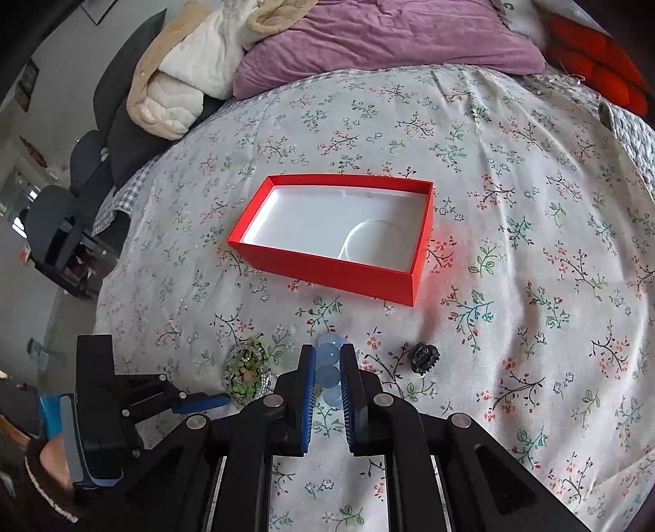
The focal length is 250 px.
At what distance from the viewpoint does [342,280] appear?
20.8 centimetres

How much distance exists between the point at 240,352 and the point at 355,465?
153 mm

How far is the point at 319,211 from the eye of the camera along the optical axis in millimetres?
232

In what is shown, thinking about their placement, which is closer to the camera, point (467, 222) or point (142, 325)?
point (467, 222)

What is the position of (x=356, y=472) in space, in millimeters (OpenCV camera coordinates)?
(21, 138, 151)

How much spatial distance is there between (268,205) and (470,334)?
233 millimetres

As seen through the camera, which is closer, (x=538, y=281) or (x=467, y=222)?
(x=538, y=281)

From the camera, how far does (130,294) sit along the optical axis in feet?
1.229

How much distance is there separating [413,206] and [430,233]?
33 mm

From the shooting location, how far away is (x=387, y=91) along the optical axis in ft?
1.004

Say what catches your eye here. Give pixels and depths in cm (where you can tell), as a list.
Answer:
- red cushion [593, 53]
- red box [339, 228]: 21.8 cm
- pale blue bead bracelet [327, 368]

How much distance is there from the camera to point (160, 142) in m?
0.637

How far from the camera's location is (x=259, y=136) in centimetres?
36.8

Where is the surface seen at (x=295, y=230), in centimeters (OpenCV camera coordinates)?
(-3.1, -5.4, 23.2)

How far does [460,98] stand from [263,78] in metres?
0.486

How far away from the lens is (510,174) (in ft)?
0.694

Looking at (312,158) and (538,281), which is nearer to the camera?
(538,281)

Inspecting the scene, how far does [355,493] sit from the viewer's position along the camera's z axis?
0.142m
